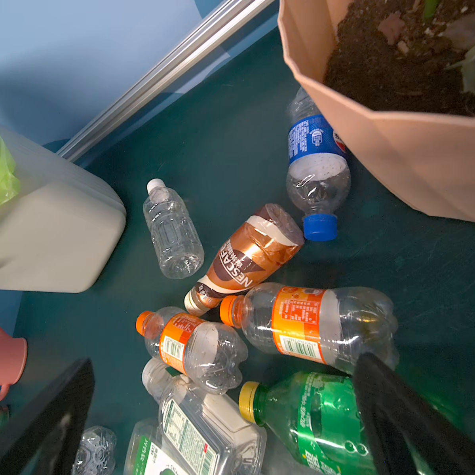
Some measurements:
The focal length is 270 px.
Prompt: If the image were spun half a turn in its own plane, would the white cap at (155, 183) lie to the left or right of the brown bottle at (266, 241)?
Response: Right.

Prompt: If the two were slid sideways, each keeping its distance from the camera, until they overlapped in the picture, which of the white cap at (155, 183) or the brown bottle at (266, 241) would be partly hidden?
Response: The white cap.

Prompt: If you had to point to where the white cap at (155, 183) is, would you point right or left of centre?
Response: Left.

